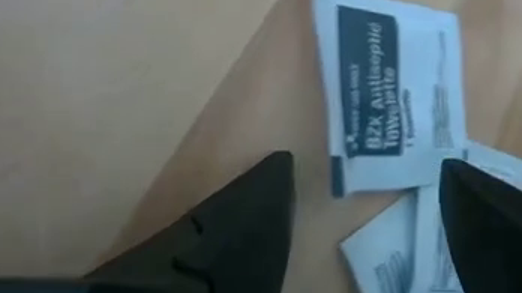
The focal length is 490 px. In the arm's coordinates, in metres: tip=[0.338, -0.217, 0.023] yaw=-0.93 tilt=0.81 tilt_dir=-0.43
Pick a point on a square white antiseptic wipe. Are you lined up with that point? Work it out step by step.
Square white antiseptic wipe: pixel (390, 96)
Where the gripper would land, going straight down: (337, 173)
Gap right in the image ≈ 0.017 m
Gap up in the image ≈ 0.017 m
Image right, in the arm's axes = (cos(yaw), sin(yaw)) = (cos(-0.93), sin(-0.93)) = (0.598, -0.802)
Image up, in the arm's axes = (-sin(yaw), cos(yaw)) = (0.802, 0.598)
Move = gap right · image right + gap up · image up = 0.017 · (0.598, -0.802) + 0.017 · (0.802, 0.598) = (0.024, -0.003) m
Target = tip + move = (0.338, -0.217) + (0.024, -0.003) = (0.362, -0.220) m
Length of the move = √(0.024² + (-0.003)²) = 0.024 m
Lined up (within 0.02 m)? 0.024 ≥ 0.02, so no
